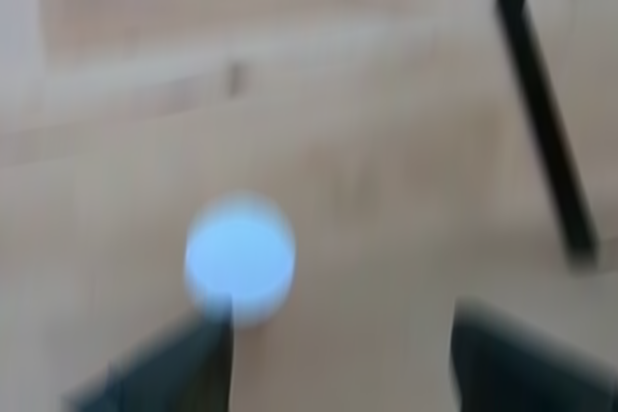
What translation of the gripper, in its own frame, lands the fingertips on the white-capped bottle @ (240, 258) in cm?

2.5 cm left; 0.2 cm up; 3.5 cm forward

